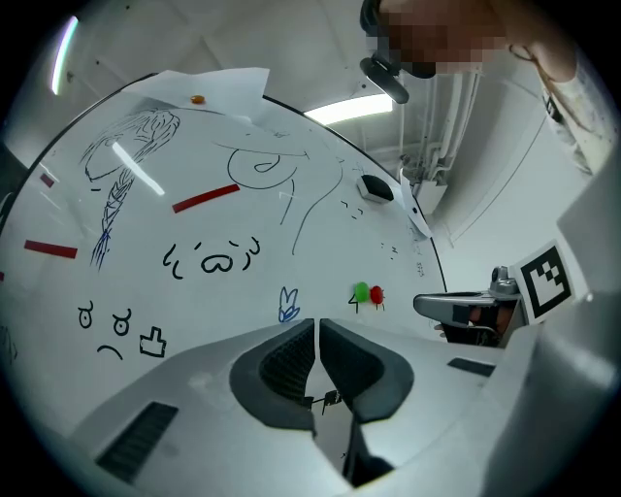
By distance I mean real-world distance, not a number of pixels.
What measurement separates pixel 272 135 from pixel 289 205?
0.174m

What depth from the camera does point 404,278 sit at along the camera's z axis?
299mm

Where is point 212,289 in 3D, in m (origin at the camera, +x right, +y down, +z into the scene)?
(-0.092, 0.039, 0.117)

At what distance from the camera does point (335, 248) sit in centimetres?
21.7

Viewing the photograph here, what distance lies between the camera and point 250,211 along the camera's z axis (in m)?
0.166

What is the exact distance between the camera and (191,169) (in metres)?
0.140

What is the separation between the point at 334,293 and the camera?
18.6cm

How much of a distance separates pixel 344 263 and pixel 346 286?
0.035m

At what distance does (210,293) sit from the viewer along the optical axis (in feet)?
0.376

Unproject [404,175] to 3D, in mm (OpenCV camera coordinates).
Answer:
(1670, -1334, 2278)

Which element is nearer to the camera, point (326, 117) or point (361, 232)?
point (361, 232)

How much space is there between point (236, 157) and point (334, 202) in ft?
0.580

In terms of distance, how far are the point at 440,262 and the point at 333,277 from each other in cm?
65.4

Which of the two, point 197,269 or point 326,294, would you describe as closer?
point 197,269

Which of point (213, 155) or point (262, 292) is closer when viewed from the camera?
point (262, 292)

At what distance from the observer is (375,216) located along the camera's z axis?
1.064 ft

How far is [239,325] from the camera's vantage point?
0.387 feet
